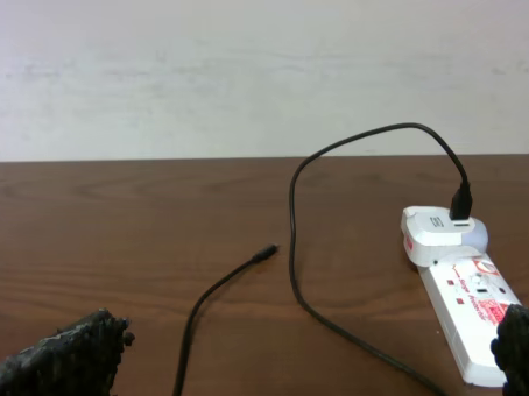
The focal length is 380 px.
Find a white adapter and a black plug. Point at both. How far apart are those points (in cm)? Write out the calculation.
White adapter: at (445, 242), depth ≈ 33.0 cm
Black plug: at (460, 209), depth ≈ 34.0 cm
Offset in the image plane ≈ 3.4 cm
Depth offset = 34.0 - 33.0 = 1.0 cm
Total distance = sqrt(offset in the image plane^2 + depth offset^2) = sqrt(3.4^2 + 1.0^2) = 3.5 cm
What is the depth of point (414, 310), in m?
0.328
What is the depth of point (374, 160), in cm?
60.2
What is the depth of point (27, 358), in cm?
7.0
